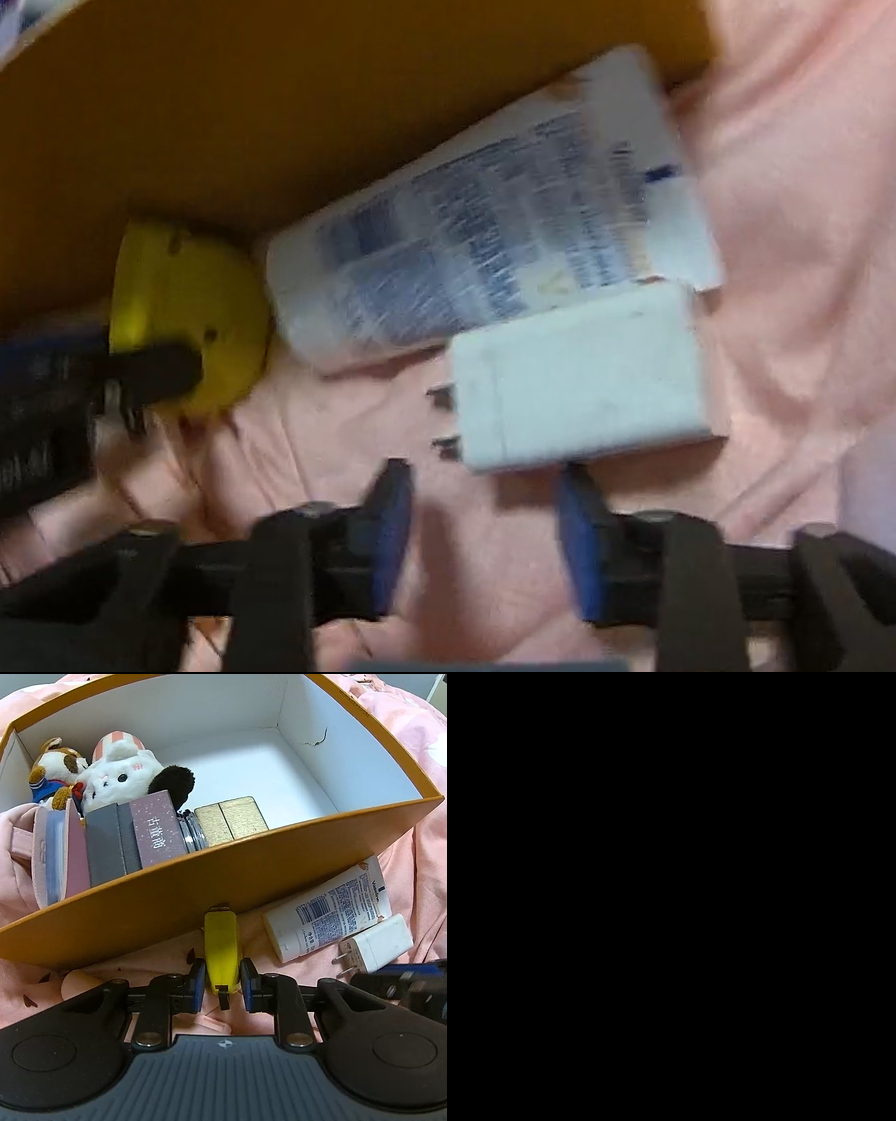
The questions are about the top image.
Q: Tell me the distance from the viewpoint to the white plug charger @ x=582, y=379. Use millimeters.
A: Depth: 154 mm.
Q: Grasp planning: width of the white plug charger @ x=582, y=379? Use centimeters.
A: Best guess: 3.2 cm.
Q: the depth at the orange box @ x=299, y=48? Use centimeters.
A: The orange box @ x=299, y=48 sits about 14.6 cm away.
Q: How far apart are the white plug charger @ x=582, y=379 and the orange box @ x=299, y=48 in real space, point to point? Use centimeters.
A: Just about 9.0 cm.
